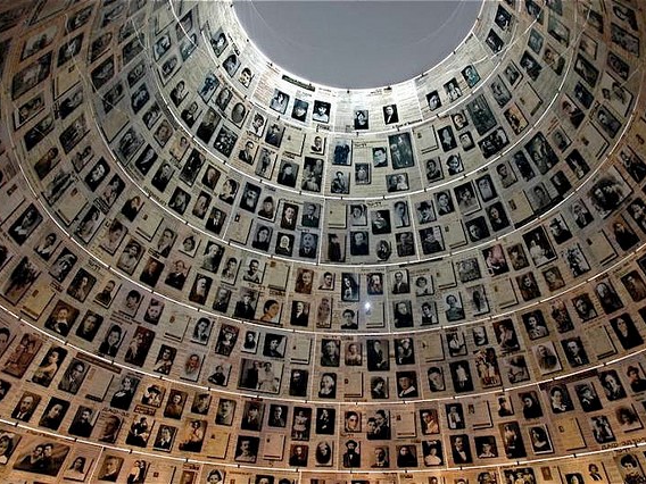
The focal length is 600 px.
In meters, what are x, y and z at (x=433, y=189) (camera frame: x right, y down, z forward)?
(3.70, -1.76, 19.97)

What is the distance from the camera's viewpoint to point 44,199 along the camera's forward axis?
15.4m

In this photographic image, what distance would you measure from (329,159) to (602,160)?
8641 millimetres

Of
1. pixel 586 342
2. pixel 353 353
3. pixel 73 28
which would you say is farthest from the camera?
pixel 353 353

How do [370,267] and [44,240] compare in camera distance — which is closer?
[44,240]

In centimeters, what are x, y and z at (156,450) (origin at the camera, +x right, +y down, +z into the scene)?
(-486, 609, 1759)

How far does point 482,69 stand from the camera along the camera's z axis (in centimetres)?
1876

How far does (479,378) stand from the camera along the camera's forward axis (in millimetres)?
18618

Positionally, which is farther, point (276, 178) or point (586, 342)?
point (276, 178)

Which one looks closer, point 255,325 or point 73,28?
point 73,28

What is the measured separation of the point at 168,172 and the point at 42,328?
18.9 ft

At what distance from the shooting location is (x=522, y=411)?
1772 cm

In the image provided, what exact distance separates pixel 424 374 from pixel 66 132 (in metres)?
12.8

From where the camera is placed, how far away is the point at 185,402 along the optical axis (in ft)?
60.0

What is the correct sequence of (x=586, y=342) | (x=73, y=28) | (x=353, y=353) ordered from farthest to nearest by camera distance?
1. (x=353, y=353)
2. (x=586, y=342)
3. (x=73, y=28)

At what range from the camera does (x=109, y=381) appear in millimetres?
17133

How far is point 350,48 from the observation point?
62.4 ft

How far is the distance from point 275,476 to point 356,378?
3.93 m

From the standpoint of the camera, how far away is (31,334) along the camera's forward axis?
15556mm

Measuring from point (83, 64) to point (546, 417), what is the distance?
15.8 meters

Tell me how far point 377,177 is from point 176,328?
27.2 feet

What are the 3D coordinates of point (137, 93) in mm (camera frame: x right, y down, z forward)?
(-5222, -4169, 16936)

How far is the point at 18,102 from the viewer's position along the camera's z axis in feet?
44.8
